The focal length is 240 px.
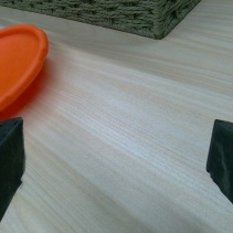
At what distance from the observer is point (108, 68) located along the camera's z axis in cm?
21.8

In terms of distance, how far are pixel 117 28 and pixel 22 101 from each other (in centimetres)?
12.4

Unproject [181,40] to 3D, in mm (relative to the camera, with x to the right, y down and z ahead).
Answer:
(58, -69, 223)

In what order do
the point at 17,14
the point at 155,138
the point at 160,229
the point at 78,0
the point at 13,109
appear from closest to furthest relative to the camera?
the point at 160,229, the point at 155,138, the point at 13,109, the point at 78,0, the point at 17,14

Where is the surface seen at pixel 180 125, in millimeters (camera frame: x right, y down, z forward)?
(42, 6, 166)

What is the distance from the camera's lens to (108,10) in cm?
24.2

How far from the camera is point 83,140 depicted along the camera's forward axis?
17.4cm

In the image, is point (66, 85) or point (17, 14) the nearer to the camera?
point (66, 85)

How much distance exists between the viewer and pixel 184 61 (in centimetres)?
20.5

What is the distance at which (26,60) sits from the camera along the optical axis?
243mm

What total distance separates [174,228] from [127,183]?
0.035 m

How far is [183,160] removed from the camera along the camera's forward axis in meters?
0.150

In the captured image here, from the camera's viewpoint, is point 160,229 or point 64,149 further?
point 64,149

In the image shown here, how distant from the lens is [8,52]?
0.259m

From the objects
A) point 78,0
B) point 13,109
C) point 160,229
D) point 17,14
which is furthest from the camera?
point 17,14

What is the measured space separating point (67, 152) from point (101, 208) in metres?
0.047

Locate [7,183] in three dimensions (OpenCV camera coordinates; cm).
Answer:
(-3.6, 2.3, 7.7)

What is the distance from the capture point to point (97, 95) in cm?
20.0

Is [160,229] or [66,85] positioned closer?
[160,229]

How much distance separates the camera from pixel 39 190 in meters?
0.155

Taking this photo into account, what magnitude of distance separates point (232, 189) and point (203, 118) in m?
0.083

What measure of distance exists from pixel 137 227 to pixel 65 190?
0.050 meters

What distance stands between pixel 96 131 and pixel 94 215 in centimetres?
6.0
